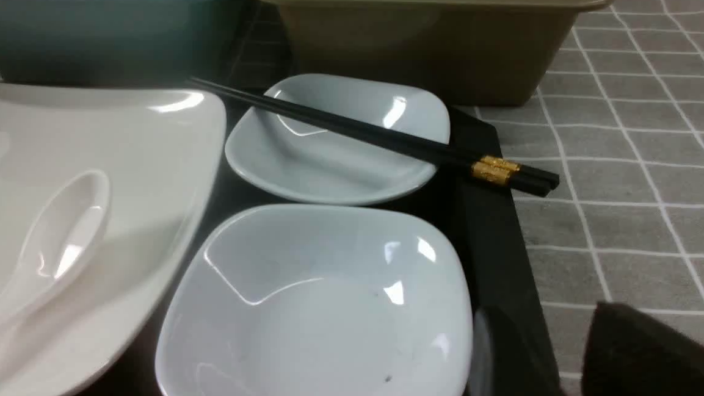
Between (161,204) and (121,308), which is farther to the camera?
(161,204)

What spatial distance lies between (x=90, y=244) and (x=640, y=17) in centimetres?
50.5

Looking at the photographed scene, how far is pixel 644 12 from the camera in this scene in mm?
525

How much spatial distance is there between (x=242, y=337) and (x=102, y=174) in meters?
0.112

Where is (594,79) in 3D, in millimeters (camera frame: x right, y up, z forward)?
(190, 93, 438)

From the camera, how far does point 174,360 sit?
21.7 centimetres

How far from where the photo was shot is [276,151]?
344 mm

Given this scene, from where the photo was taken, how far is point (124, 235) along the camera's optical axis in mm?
296

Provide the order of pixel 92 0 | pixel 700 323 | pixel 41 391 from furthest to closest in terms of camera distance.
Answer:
pixel 92 0, pixel 700 323, pixel 41 391

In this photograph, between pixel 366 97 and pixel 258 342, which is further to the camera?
pixel 366 97

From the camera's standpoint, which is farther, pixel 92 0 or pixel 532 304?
pixel 92 0

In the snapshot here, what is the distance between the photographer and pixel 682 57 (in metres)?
0.463

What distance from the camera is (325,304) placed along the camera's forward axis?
26.8 centimetres

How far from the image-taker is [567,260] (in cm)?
29.7

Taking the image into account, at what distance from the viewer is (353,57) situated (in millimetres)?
378

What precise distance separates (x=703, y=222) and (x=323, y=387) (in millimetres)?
237

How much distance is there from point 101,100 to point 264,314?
215 millimetres

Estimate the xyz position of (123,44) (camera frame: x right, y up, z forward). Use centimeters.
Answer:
(-15.7, 10.5, 38.3)

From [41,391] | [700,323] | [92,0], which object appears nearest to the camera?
[41,391]

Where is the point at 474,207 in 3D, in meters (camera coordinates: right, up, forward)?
(0.062, -0.005, 0.281)

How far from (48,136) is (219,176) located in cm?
12.1

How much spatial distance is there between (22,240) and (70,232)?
0.141 feet

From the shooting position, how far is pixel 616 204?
0.330 m
